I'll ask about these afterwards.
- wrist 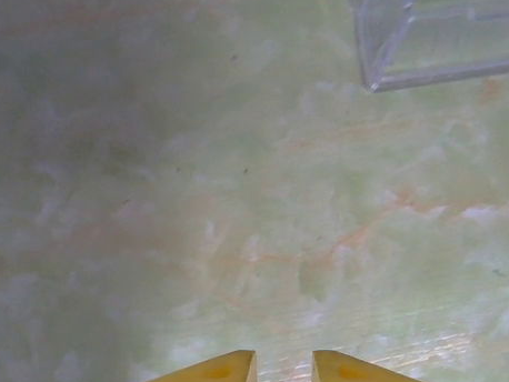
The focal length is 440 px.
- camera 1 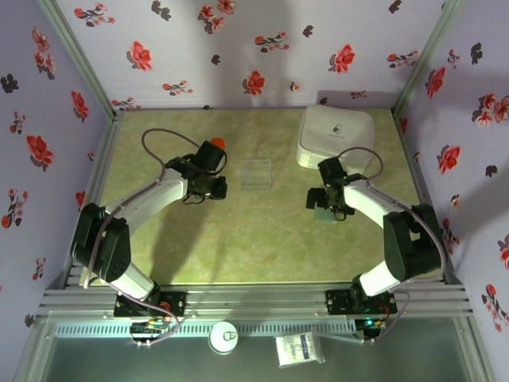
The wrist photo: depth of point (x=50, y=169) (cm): 18.1
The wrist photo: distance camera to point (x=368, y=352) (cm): 19.7
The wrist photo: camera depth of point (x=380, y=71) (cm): 19.1
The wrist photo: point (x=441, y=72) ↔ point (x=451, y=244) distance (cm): 7.9
